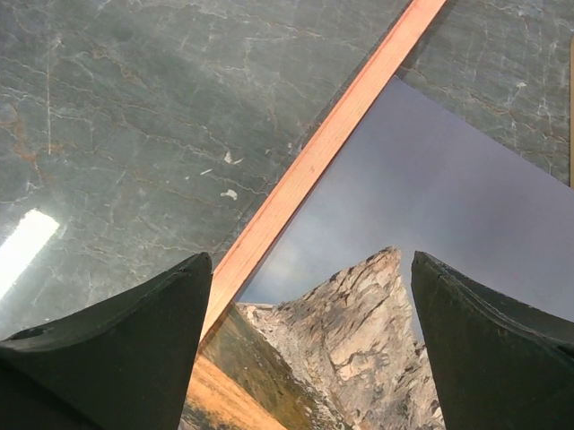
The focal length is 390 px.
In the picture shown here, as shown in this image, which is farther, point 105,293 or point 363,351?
point 105,293

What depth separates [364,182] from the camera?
24.9 centimetres

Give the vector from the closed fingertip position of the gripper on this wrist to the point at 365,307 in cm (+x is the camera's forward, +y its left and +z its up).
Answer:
(8.5, -3.9, -3.9)

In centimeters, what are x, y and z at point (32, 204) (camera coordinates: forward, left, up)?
(25.9, 16.3, 0.7)

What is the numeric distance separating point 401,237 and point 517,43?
181mm

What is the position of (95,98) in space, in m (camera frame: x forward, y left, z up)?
(0.270, 0.129, 0.079)

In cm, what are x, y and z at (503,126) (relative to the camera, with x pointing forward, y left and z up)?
(27.0, -15.7, 6.4)

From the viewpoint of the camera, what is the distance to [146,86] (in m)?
0.272

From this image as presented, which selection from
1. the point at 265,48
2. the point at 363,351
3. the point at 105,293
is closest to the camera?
the point at 363,351

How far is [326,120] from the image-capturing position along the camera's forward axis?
0.262m

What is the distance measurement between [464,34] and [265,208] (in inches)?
7.81

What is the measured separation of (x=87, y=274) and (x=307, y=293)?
0.140m

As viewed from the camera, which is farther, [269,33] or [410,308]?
[269,33]

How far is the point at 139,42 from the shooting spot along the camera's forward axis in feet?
0.907

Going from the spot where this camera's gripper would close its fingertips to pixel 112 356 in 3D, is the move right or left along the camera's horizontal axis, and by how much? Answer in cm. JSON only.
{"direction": "left", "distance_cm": 4.4}

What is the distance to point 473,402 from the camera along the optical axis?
9.0cm

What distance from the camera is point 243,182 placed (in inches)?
10.32

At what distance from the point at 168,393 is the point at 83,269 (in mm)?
174

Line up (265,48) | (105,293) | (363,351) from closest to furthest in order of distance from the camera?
(363,351) < (105,293) < (265,48)

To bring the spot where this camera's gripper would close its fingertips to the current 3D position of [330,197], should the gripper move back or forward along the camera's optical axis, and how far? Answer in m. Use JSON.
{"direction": "forward", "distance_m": 0.098}

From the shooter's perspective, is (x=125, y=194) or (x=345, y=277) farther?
(x=125, y=194)

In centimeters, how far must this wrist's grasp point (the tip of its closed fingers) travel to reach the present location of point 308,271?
9.3

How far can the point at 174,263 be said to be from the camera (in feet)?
0.833

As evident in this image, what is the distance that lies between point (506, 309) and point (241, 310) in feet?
0.583

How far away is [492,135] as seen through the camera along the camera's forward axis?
0.882ft

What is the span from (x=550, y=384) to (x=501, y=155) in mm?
229

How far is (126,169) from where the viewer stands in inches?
10.35
